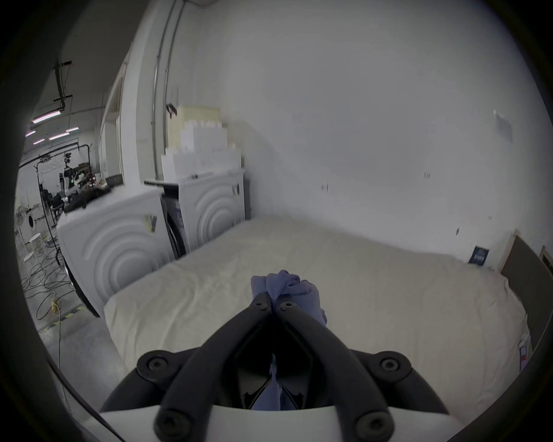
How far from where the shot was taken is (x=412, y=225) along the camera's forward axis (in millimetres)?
844

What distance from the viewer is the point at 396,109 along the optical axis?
2.218 feet

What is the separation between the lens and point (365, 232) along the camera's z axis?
1.031 m

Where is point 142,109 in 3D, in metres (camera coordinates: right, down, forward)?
(-1.216, -1.024, 0.995)

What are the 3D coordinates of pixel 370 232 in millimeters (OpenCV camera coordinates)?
(619, 78, 1015)

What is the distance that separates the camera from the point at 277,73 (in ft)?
3.030

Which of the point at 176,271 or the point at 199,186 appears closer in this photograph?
the point at 176,271

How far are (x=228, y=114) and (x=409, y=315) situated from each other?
1.773m

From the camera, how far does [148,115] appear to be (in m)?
1.073

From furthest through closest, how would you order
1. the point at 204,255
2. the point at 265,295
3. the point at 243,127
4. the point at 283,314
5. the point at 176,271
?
the point at 243,127 → the point at 204,255 → the point at 176,271 → the point at 265,295 → the point at 283,314

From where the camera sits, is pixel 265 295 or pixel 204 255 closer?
pixel 265 295

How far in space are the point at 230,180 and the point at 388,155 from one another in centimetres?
103.3

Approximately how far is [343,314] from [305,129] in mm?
1058

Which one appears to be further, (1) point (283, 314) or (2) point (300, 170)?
(2) point (300, 170)

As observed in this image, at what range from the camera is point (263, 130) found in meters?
1.162

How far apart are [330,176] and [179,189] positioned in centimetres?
90.8

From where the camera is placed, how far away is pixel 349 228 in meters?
1.083

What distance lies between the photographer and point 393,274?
65.6 centimetres

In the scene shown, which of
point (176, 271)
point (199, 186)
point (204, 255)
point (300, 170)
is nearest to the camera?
point (176, 271)

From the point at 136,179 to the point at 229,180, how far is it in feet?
3.378

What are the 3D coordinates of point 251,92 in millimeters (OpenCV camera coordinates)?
(-191, -1015, 1079)

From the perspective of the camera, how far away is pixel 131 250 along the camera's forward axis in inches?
23.20

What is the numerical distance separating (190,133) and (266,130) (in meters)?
0.563
